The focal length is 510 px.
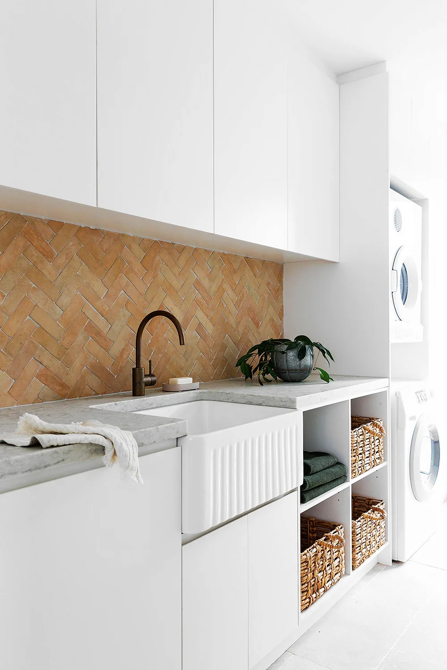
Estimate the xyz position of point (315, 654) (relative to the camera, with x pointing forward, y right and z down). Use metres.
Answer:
(1.87, 0.34, 1.17)

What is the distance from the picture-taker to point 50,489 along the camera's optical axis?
40.0 inches

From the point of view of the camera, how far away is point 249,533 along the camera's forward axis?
1.57 m

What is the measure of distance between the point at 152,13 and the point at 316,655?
228 cm

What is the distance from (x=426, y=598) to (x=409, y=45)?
100 inches

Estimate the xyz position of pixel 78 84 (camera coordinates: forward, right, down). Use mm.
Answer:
(1401, -398, -690)

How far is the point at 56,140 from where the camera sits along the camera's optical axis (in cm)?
135

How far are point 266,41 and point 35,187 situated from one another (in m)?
1.35

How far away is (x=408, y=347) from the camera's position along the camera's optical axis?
326 cm

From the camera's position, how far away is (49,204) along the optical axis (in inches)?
59.4

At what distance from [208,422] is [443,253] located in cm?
228

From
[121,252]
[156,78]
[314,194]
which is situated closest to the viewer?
[156,78]

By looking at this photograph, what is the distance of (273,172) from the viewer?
7.18 ft

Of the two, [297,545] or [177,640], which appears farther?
[297,545]

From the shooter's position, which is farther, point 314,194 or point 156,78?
point 314,194

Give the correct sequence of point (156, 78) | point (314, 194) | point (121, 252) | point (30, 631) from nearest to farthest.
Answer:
1. point (30, 631)
2. point (156, 78)
3. point (121, 252)
4. point (314, 194)

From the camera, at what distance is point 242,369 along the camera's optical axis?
2.37 metres

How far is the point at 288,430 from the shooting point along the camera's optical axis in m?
1.72

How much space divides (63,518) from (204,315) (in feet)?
4.82

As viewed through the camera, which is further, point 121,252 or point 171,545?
point 121,252

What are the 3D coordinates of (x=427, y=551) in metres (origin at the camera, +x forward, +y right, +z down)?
(2.75, 1.10, 1.17)

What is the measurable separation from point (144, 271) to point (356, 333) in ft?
3.93

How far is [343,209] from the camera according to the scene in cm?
270
